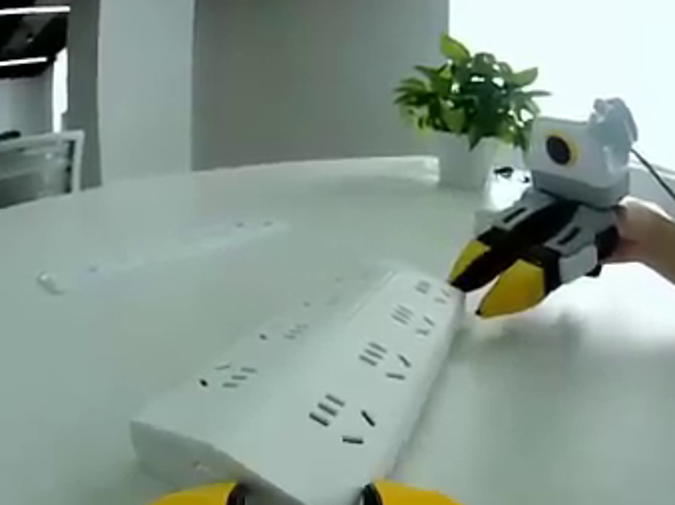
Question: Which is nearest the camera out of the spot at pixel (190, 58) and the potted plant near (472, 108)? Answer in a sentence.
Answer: For the spot at pixel (190, 58) versus the potted plant near (472, 108), closer to the camera is the potted plant near (472, 108).

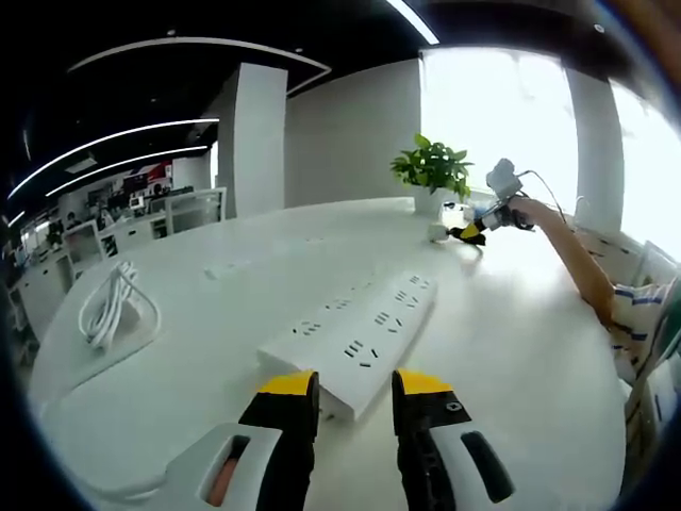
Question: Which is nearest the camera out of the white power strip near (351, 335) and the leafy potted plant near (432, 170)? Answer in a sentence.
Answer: For the white power strip near (351, 335) versus the leafy potted plant near (432, 170), closer to the camera is the white power strip.

